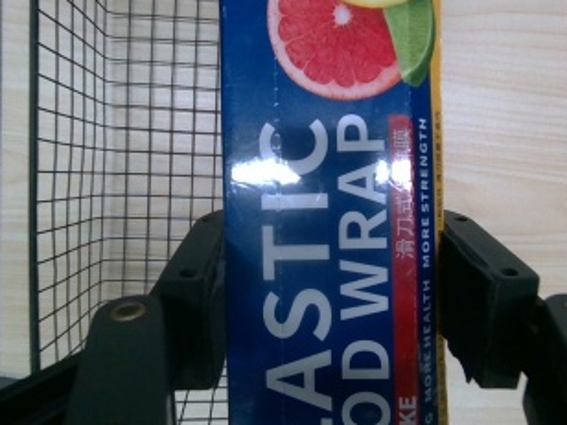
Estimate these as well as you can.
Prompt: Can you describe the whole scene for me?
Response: A blue box with large pale lettering and a picture of cut citrus fruit is held between two black gripper fingers. Behind it on the left is a black wire mesh basket. Everything is above a light wood-grain surface.

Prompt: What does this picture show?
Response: A black gripper is holding a long blue box of plastic food wrap over a pale wooden surface, next to a black wire basket.

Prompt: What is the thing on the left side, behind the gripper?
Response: A black wire basket

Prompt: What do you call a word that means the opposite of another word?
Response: An antonym

Prompt: If I'm looking through this camera, how far away is the long blue plastic-wrap box @ (330, 249)? (in mm)
Response: 72 millimetres

